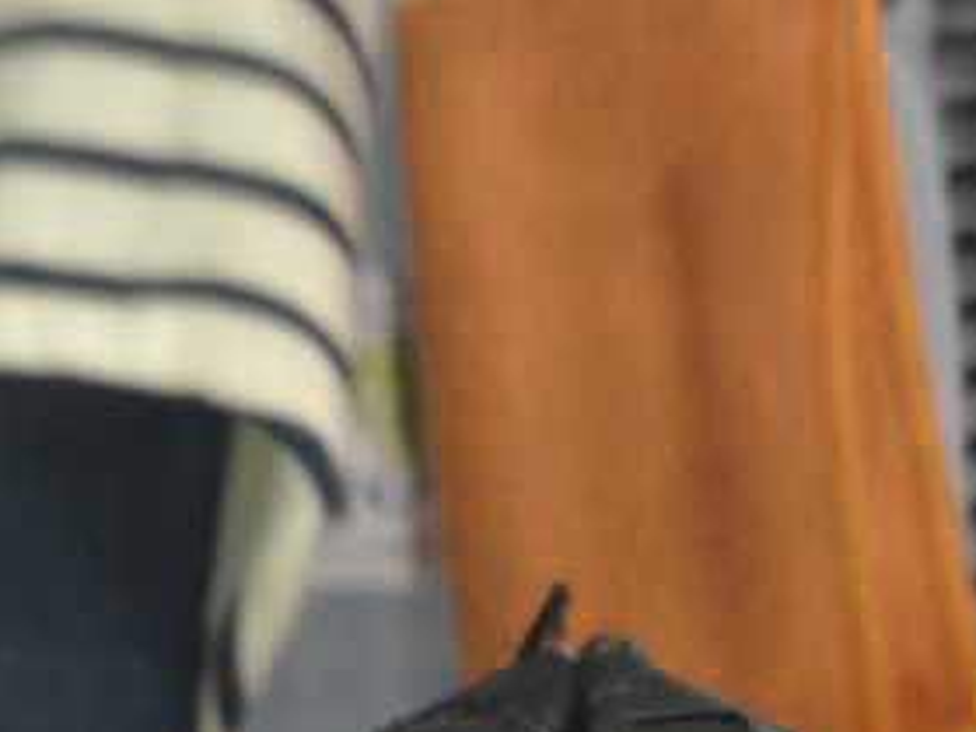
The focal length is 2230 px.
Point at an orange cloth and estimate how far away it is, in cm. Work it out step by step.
Location: (666, 299)
Endpoints: (416, 451), (928, 353)
Apparent span = √((928 - 416)² + (451 - 353)²) = 521 px
Physical span ≈ 8.7 cm
Distance from the camera = focal length · physical span / apparent span = 2230 · 8.7 / 521 = 37.2 cm
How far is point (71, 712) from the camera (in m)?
0.345
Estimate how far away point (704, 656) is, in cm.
34.5
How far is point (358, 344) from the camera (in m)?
0.394
